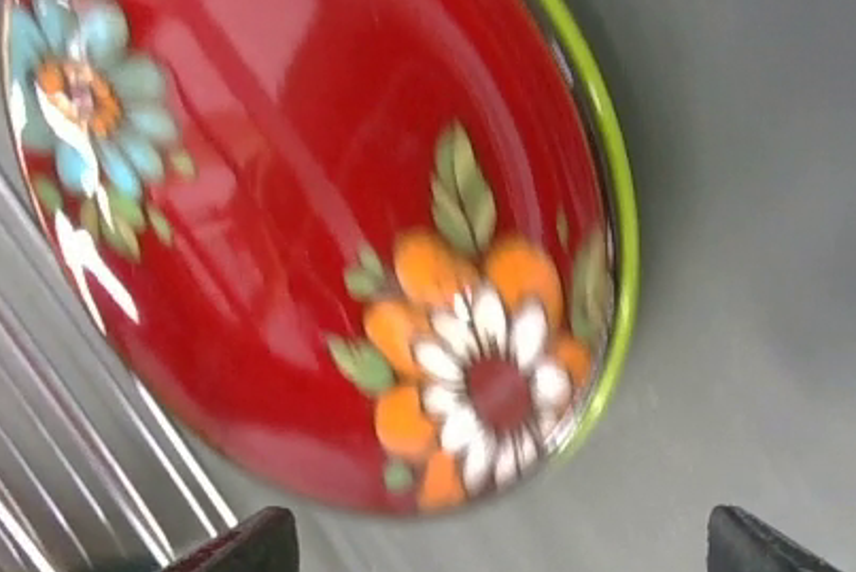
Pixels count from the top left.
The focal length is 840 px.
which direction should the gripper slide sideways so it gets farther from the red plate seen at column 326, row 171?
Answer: Right
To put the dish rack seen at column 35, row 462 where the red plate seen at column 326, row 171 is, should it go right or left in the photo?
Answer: Right
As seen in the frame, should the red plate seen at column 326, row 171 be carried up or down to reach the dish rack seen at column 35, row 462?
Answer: Down
